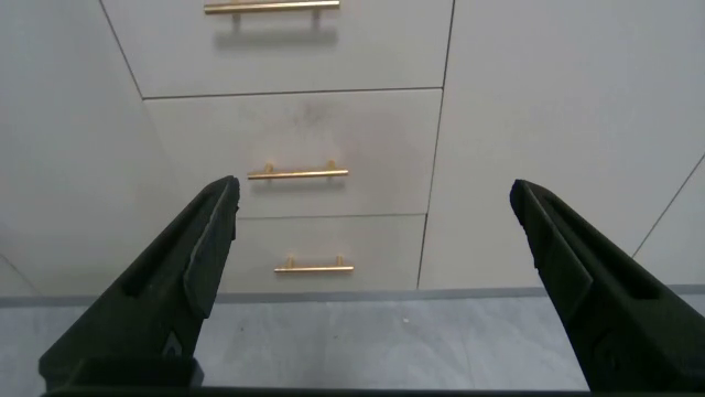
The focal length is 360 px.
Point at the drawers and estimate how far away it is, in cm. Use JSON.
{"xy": [297, 154], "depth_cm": 56.6}
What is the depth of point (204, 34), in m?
0.442
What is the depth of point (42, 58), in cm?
45.9
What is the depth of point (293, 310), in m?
0.804
